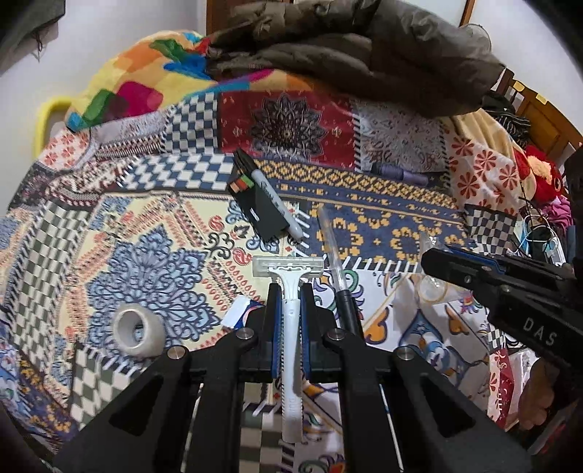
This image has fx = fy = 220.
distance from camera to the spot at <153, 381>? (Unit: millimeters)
49 millimeters
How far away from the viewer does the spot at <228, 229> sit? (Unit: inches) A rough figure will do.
7 inches
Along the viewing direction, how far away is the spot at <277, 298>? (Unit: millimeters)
104 millimeters
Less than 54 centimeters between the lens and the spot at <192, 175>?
yes
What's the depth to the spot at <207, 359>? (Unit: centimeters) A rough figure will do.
7 centimeters
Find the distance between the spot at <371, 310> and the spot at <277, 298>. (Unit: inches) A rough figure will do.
4 inches
